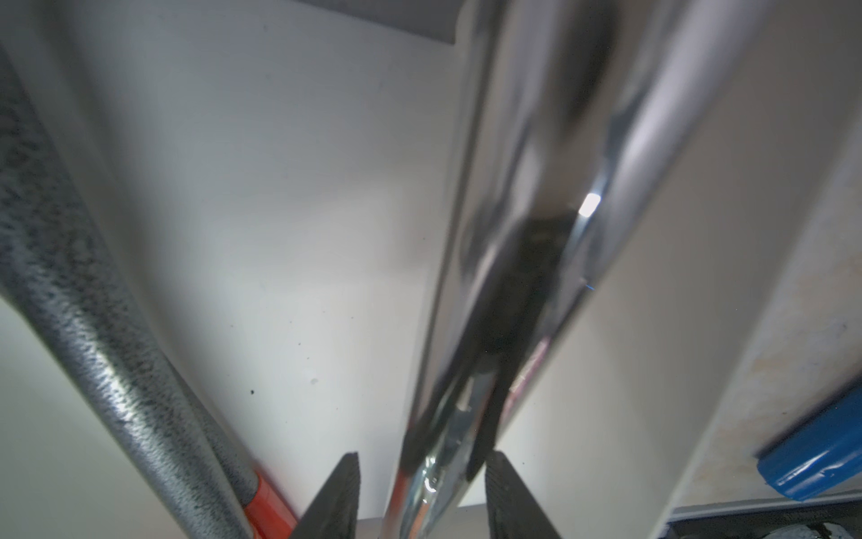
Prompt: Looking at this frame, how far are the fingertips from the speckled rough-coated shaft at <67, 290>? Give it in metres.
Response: 0.112 metres.

